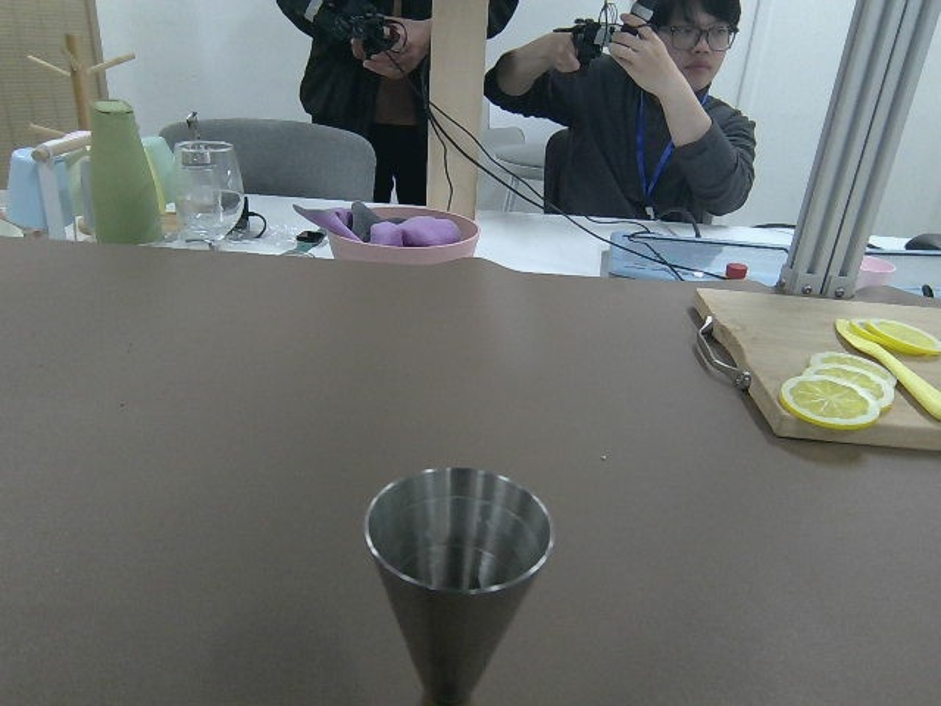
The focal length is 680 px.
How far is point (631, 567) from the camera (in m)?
0.327
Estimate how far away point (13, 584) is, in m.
0.293
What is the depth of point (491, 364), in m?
0.515
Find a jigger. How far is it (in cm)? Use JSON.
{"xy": [458, 565], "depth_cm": 19.6}
